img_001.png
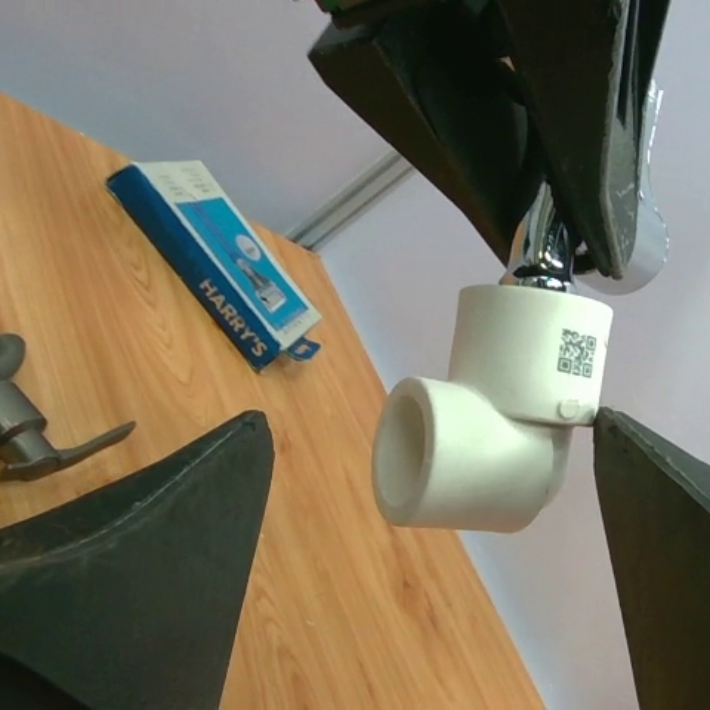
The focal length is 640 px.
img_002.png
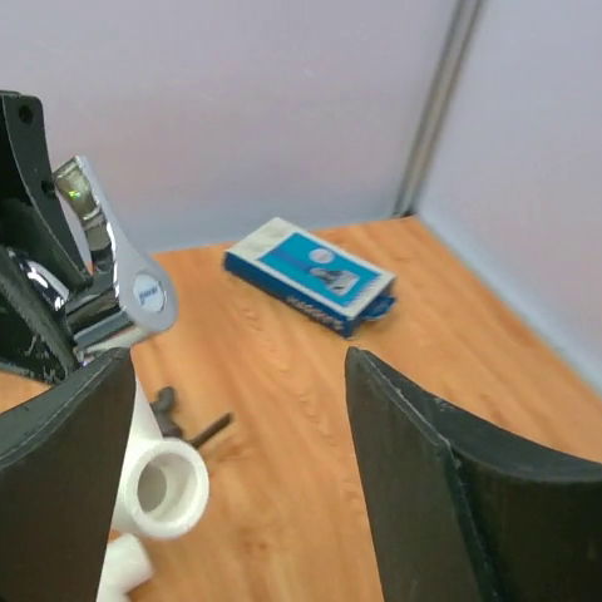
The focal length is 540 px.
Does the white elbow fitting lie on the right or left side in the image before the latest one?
right
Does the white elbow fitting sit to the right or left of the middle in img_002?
left
